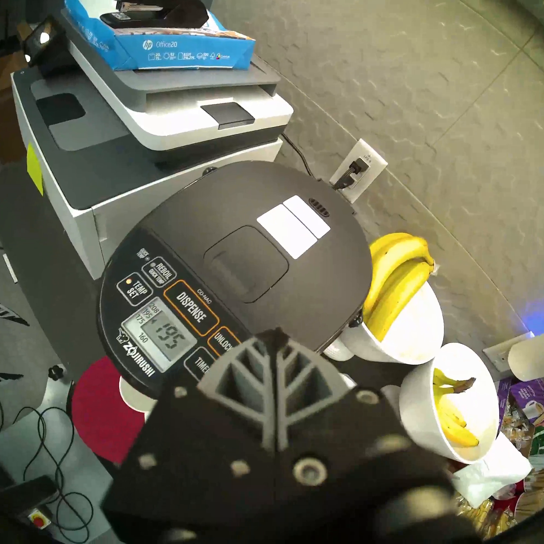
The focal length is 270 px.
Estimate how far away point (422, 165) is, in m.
0.454
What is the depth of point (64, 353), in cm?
40.1
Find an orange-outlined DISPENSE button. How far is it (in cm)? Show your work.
Position in the image: (181, 297)
Endpoints: (171, 285), (211, 330)
Span in the image = sqrt((211 - 171)**2 + (330 - 285)**2) = 60 px
Physical span ~ 4.4 cm
Depth = focal length * physical span / span in the image = 270 * 4.4 / 60 = 19.8 cm
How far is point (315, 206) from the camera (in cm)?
29.0
